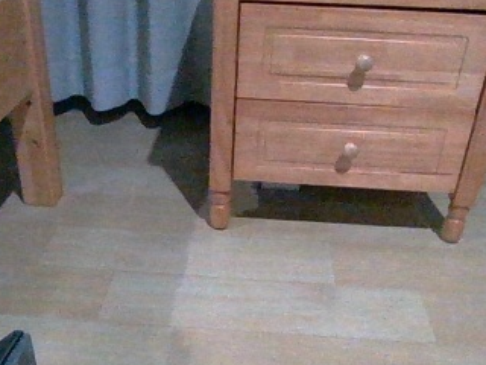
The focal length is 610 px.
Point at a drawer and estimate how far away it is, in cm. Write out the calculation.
Pixel: (397, 58)
Endpoints: (365, 103), (370, 9)
Apparent span = √((370 − 365)² + (103 − 9)²) = 94 px
Actual span ≈ 13.5 cm
Depth = focal length × actual span ÷ apparent span = 610 × 13.5 ÷ 94 = 87.6 cm
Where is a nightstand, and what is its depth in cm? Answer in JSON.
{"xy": [369, 31], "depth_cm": 86.1}
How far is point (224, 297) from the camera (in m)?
0.915
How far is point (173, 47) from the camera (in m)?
1.260
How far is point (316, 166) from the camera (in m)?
0.981
